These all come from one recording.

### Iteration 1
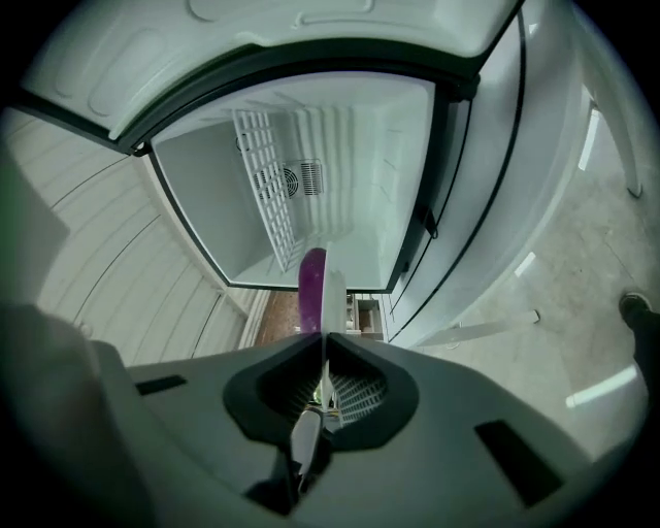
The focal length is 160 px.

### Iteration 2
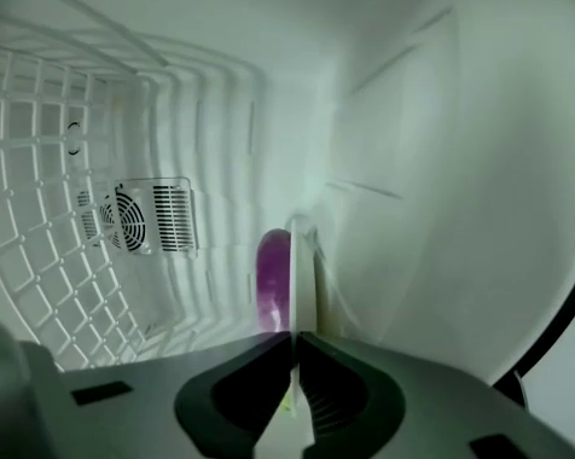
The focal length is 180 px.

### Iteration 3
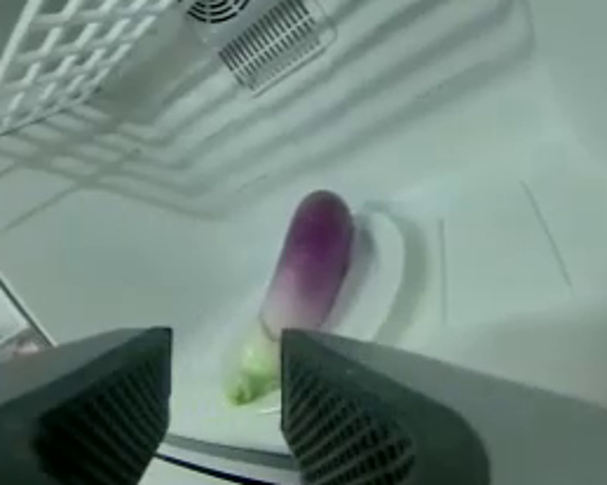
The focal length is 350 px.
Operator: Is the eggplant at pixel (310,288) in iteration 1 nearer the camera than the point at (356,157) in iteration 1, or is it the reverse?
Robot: The eggplant at pixel (310,288) in iteration 1, it seems.
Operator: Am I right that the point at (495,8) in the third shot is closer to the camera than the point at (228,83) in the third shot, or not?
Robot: Yes
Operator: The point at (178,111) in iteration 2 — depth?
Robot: Estimated at 17.1 cm.
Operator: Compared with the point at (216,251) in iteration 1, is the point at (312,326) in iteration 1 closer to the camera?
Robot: Yes
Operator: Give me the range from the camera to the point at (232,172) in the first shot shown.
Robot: The depth is 33.6 cm.
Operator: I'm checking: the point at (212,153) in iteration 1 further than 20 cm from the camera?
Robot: Yes
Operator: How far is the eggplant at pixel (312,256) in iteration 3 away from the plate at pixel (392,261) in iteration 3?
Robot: About 6.2 cm.
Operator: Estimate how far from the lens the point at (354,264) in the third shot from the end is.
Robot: Somewhere near 40.4 cm.
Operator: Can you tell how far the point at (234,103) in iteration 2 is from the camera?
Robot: 17.4 cm.
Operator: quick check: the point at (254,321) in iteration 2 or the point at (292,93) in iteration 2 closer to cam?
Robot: the point at (292,93) in iteration 2
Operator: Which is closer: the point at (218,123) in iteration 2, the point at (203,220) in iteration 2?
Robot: The point at (218,123) in iteration 2 is the nearer one.
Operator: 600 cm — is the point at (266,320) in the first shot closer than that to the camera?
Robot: Yes
